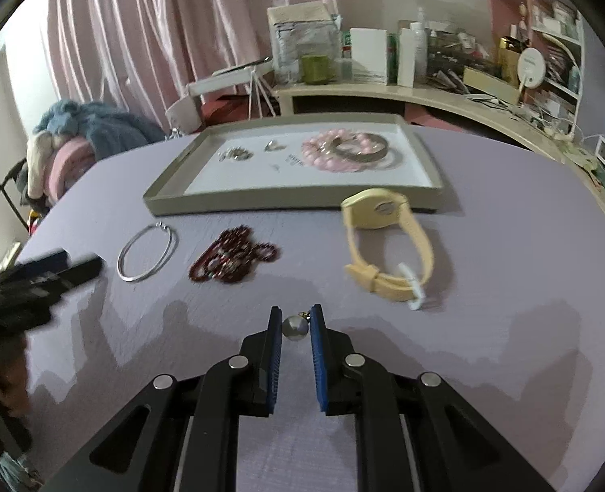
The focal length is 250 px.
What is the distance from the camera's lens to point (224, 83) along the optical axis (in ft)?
1.816

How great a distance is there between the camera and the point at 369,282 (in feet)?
0.480

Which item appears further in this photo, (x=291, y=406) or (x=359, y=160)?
(x=359, y=160)

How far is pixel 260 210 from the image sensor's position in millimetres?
224

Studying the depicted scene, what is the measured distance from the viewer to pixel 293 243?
19.2cm

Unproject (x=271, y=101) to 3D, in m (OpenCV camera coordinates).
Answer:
(-0.085, -0.411, 0.618)

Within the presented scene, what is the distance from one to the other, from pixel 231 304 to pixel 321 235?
8.6 cm

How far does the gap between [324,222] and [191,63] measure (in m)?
1.054

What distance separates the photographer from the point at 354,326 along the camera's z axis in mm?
142

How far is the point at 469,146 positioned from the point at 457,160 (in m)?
0.070

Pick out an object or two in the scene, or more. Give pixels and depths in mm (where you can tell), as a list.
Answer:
- small silver bead [295, 328]: 115 mm
- grey tray [168, 199]: 220 mm
- cluttered shelf [377, 89]: 574 mm
- lilac tabletop [498, 332]: 119 mm
- yellow watch [385, 244]: 181 mm
- dark bangle [361, 151]

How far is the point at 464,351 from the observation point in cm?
11.8

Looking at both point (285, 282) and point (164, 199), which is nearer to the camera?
point (285, 282)

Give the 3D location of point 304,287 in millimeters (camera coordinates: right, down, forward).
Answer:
(1, 28, 165)

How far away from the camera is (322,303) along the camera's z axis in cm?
15.5

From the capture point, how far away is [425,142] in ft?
0.965

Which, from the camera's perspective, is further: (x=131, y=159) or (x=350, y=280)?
(x=131, y=159)

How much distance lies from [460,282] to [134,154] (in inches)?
23.53
